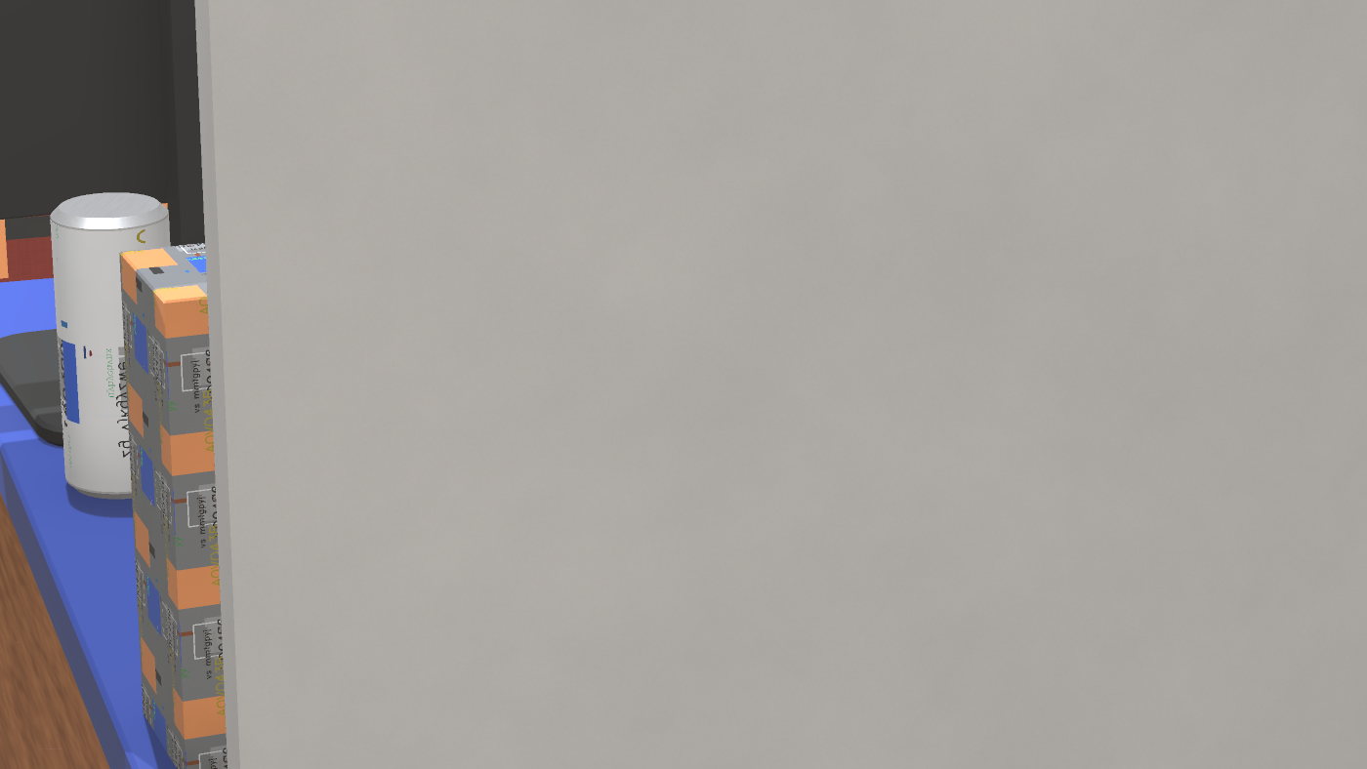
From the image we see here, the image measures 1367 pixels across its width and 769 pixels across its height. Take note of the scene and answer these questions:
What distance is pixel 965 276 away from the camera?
0.912 metres

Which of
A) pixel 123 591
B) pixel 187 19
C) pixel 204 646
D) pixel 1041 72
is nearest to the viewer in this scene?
pixel 1041 72

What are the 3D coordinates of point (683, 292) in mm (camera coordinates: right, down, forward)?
(0, -26, 884)

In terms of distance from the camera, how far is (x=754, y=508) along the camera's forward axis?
0.912 metres

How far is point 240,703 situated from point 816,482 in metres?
0.178

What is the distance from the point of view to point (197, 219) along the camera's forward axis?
5.088 ft

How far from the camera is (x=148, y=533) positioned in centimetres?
116.5

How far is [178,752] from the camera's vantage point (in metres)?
1.162

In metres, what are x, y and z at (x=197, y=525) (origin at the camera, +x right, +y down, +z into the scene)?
(-0.175, 0.051, 1.126)

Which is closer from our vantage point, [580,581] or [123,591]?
[580,581]

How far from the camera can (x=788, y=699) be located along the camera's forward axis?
0.935 meters

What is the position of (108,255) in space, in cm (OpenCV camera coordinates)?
(-25.7, -5.8, 140.1)

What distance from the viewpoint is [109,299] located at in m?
1.407

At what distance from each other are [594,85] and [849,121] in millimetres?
77

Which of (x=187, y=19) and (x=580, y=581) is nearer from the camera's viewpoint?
(x=580, y=581)

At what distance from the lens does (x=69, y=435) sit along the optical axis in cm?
143.8

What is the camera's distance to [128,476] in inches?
56.50

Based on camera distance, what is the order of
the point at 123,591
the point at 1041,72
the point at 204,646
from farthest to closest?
1. the point at 123,591
2. the point at 204,646
3. the point at 1041,72

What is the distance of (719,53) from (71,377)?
2.089 ft

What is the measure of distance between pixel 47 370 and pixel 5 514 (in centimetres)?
184.9

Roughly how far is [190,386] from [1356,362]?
1.339ft

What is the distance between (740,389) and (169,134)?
714 millimetres
